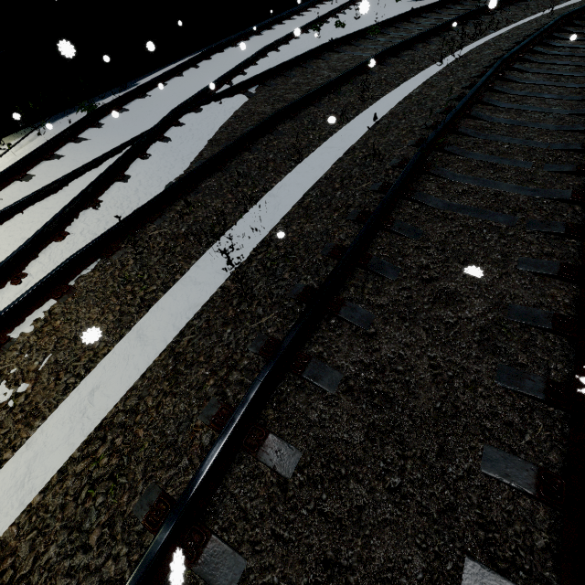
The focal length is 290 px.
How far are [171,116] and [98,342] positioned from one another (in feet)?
16.9

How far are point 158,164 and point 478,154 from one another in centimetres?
520

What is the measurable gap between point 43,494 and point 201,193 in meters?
3.83

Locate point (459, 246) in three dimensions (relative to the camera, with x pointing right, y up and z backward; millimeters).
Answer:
(1850, 512, -3244)

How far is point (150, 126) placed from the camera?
6133 millimetres

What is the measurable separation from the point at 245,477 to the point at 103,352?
195 cm

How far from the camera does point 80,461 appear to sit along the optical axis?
7.63 ft

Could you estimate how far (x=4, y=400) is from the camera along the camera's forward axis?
2658 mm

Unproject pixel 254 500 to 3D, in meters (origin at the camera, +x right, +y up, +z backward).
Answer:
(-0.25, -1.39, -1.96)

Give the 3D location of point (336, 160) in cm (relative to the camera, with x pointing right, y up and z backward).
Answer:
(75, 224, -496)

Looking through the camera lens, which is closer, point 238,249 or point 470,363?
point 470,363

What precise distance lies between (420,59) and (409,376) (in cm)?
899

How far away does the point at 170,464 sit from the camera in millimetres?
2135

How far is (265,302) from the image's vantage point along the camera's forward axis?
304 centimetres

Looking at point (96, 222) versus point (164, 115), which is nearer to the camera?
point (96, 222)

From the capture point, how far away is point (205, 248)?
12.6 feet

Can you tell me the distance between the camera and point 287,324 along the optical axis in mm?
2805

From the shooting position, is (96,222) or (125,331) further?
(96,222)

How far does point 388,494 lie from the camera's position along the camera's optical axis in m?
1.91

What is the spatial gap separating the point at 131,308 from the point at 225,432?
1.99 meters

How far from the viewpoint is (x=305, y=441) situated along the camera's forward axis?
7.06ft

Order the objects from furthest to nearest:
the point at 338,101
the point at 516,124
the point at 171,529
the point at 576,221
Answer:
the point at 338,101 → the point at 516,124 → the point at 576,221 → the point at 171,529

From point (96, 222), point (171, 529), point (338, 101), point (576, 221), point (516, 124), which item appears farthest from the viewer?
point (338, 101)
